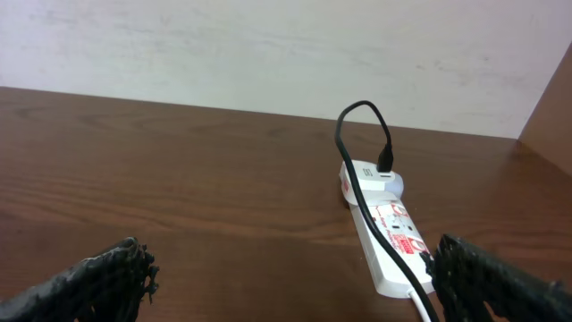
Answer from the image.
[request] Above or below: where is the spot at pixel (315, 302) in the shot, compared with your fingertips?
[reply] Below.
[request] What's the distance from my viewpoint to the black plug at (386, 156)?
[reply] 0.345 m.
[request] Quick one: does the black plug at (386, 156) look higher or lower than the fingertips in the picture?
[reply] Higher.
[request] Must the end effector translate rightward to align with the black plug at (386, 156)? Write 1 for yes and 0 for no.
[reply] 1
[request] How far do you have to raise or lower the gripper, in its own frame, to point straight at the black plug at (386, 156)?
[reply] 0.068 m down.
